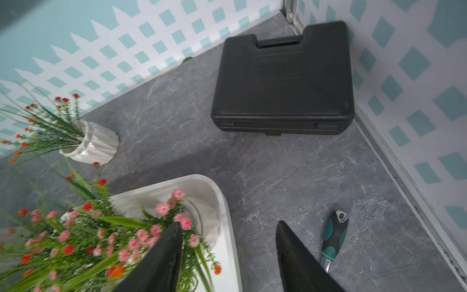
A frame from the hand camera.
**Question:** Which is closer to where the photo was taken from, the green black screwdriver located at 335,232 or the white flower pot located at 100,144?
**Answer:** The green black screwdriver

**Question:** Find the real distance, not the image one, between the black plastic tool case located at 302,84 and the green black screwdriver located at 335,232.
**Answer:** About 21.4 centimetres

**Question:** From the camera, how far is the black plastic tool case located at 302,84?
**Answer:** About 26.9 centimetres

